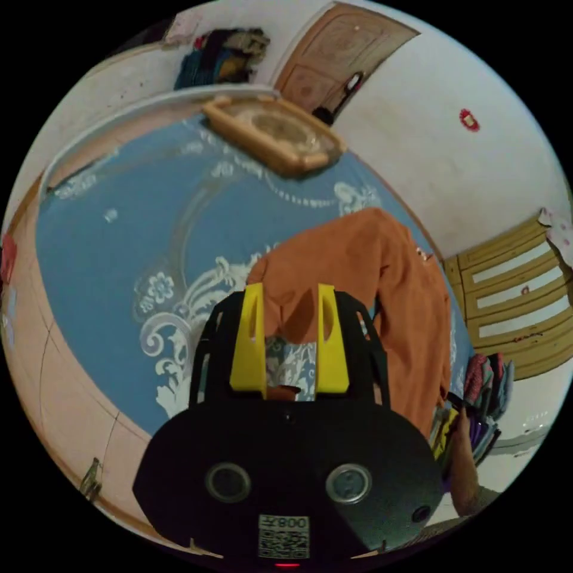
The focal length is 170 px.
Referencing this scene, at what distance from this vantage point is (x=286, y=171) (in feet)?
1.12

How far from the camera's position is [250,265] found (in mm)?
273

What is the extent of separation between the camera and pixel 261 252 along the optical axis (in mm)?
283
